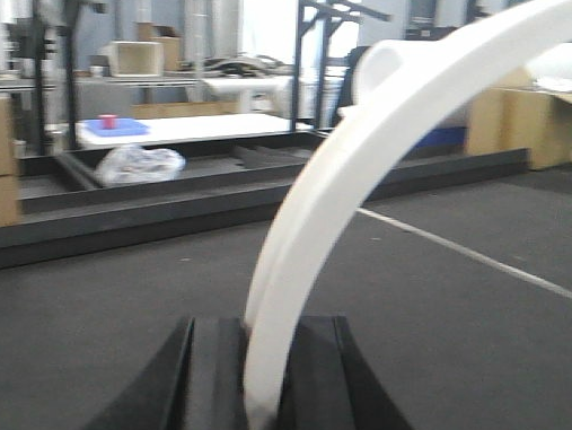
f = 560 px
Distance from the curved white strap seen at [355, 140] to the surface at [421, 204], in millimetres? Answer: 1300
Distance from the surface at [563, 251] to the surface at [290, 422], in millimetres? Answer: 1100
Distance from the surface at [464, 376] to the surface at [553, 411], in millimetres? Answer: 101
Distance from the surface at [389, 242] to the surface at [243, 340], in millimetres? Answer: 1042
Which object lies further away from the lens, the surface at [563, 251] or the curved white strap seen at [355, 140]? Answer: surface at [563, 251]
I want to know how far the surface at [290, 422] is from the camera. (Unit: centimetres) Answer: 8
